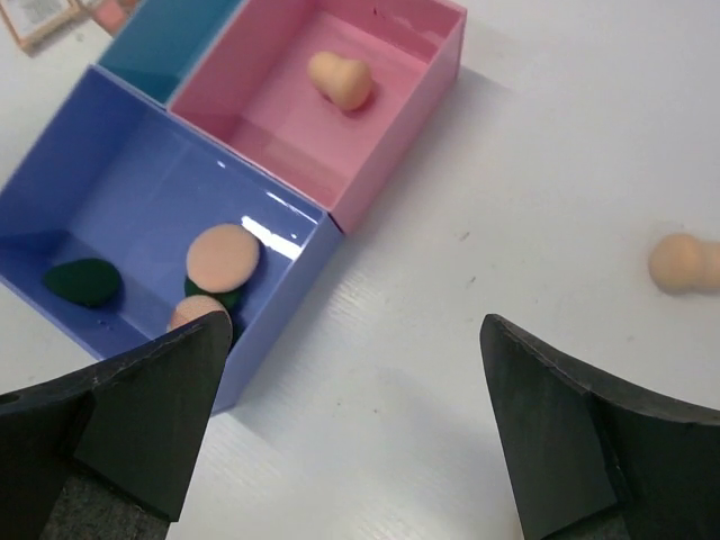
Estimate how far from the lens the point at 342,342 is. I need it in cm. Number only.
34.6
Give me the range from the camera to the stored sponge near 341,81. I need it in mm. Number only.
342
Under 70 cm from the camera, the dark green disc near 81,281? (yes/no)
yes
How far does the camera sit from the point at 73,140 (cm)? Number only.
34.9
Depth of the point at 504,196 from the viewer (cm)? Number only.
34.8
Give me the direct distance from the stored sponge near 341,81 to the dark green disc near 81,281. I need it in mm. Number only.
261
